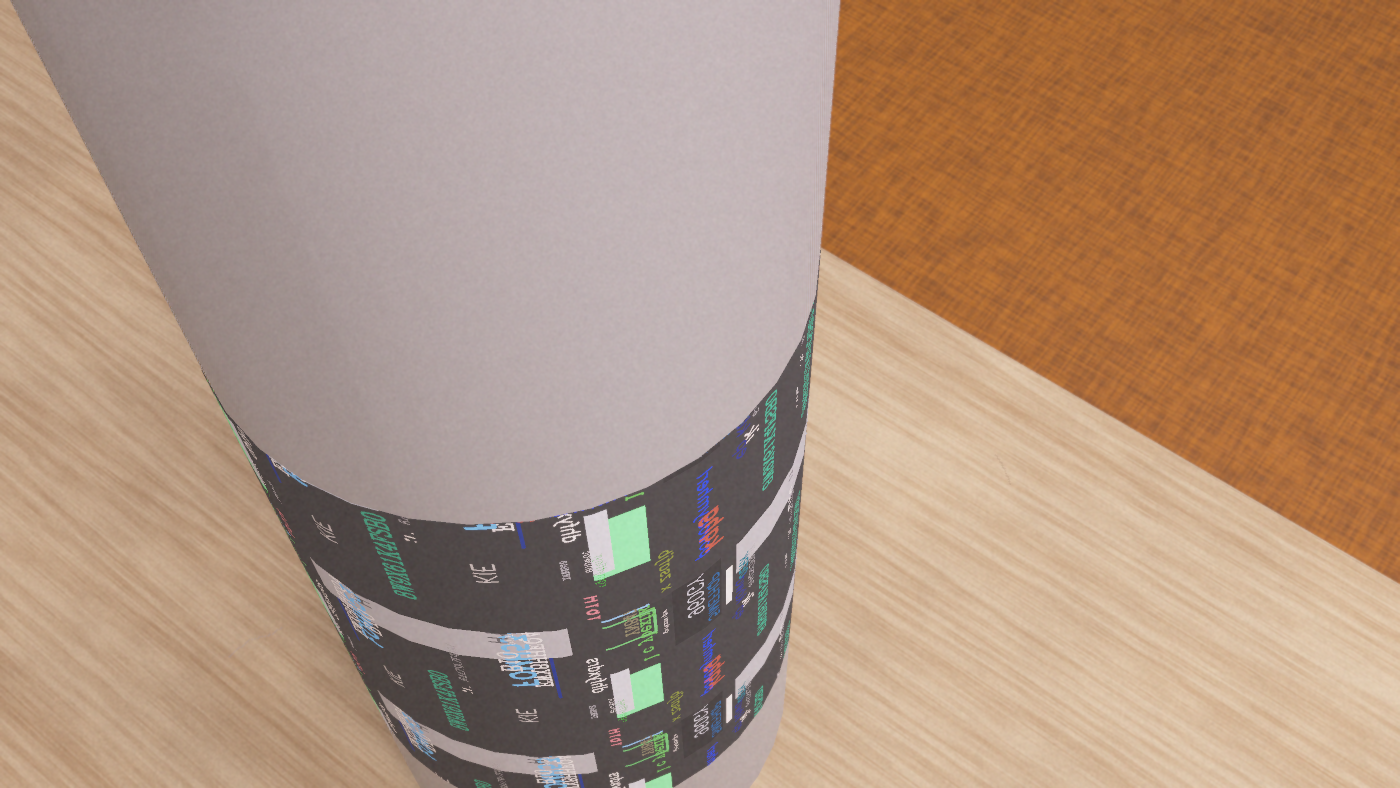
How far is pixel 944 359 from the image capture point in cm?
39.0

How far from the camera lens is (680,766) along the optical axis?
0.929 feet

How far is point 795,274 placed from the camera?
189mm

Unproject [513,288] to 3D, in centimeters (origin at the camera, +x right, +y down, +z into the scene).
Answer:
(-1.8, -1.0, 15.2)

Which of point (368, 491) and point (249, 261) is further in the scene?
point (368, 491)

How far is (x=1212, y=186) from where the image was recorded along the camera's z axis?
1.206 m

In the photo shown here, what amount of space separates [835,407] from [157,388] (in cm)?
17.1

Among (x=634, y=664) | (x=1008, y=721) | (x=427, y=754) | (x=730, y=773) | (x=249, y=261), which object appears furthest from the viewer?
(x=1008, y=721)

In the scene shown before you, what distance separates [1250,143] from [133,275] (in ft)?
3.363

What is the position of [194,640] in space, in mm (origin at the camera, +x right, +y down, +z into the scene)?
(-116, 56, 352)

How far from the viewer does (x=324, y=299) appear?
15.3 cm

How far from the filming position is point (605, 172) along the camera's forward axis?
0.143 metres

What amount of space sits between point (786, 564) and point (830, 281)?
15.5 cm

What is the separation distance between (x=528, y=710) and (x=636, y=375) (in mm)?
91

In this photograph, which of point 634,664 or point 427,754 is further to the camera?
point 427,754

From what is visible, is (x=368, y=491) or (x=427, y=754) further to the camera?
(x=427, y=754)

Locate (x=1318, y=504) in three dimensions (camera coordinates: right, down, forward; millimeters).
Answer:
(423, 76, 1052)

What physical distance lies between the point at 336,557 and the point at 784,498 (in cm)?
6.8

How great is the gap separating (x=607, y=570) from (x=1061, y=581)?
0.584 feet

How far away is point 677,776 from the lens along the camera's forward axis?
0.286 meters

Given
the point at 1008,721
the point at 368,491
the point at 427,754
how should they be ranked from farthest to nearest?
the point at 1008,721, the point at 427,754, the point at 368,491

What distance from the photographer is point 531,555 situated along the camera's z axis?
19.9 cm

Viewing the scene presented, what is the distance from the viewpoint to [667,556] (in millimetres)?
212
